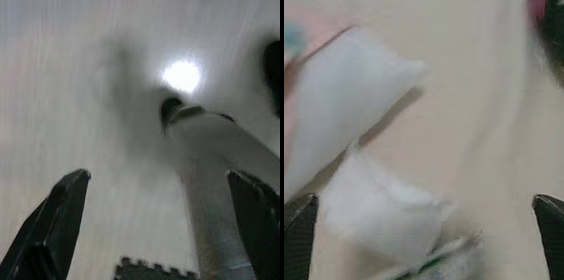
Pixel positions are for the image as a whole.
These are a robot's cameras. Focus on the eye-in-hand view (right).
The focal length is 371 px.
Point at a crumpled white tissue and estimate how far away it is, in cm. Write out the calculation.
Pixel: (384, 209)
Edge pixels: (329, 181), (434, 245)
Size in the image = sqrt((434 - 329)**2 + (245 - 181)**2) = 123 px
Actual size ~ 9.7 cm
Depth = focal length * actual size / size in the image = 371 * 9.7 / 123 = 29.3 cm
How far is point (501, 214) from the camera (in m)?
0.296
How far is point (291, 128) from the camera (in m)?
0.244
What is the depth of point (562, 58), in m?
0.353
